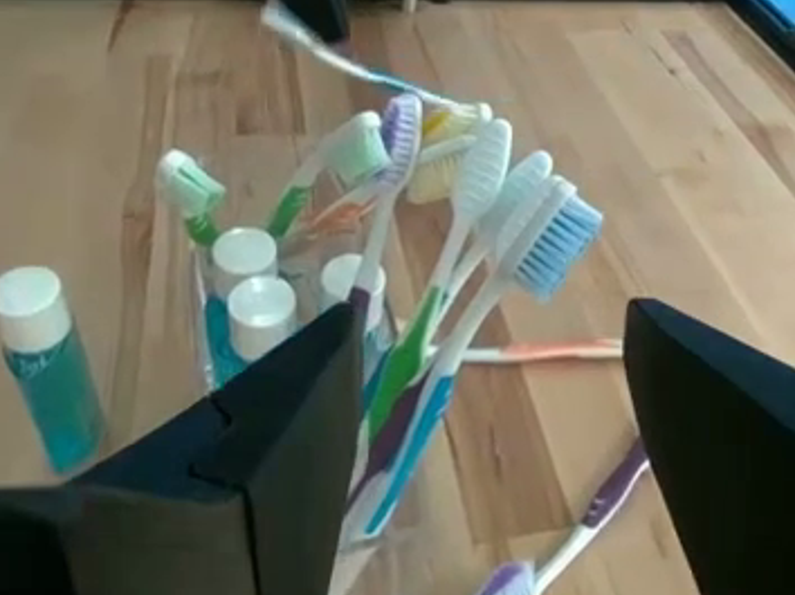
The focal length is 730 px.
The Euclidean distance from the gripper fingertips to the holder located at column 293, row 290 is 15.2 cm.
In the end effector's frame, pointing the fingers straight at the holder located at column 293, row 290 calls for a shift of 6.0 cm left and 6.0 cm down.
